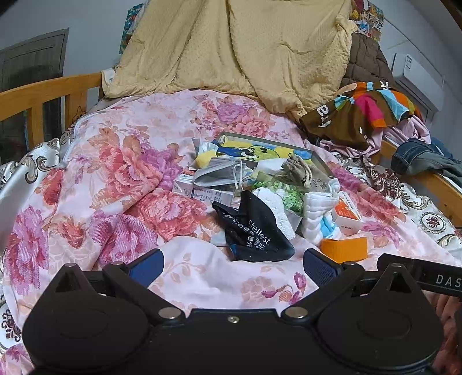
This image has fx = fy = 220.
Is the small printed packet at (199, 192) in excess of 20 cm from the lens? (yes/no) Yes
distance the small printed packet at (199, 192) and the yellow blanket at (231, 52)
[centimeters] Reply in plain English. Going straight from the small printed packet at (199, 192) to the yellow blanket at (231, 52) covers 92.9 cm.
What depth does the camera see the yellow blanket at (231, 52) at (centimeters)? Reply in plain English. Seen from the camera, the yellow blanket at (231, 52) lies at a depth of 93.4 cm.
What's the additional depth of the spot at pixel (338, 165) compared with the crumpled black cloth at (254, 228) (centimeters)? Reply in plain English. Depth-wise, the spot at pixel (338, 165) exceeds the crumpled black cloth at (254, 228) by 34.4 cm.
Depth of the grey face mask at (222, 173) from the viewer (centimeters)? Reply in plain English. In this image, the depth of the grey face mask at (222, 173) is roughly 38.7 cm.
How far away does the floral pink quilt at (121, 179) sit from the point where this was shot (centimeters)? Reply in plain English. Seen from the camera, the floral pink quilt at (121, 179) lies at a depth of 31.4 cm.
